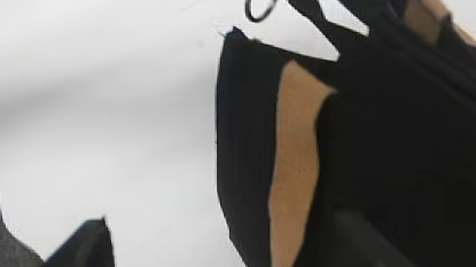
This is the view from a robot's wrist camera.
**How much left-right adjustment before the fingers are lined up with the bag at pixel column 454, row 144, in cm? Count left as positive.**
-8.6

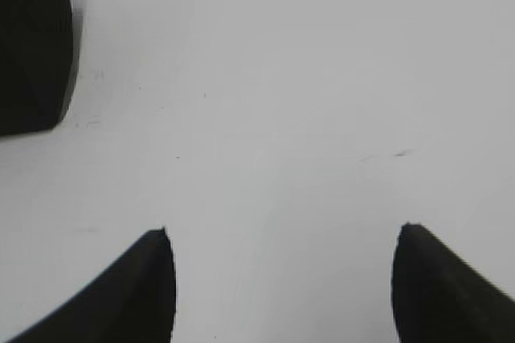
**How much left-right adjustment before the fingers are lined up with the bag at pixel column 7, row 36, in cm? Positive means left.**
18.7

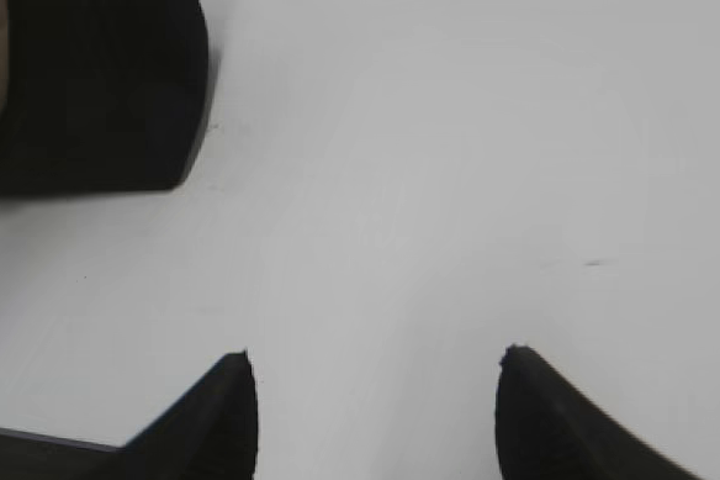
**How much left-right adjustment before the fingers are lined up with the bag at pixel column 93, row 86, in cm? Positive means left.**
16.5

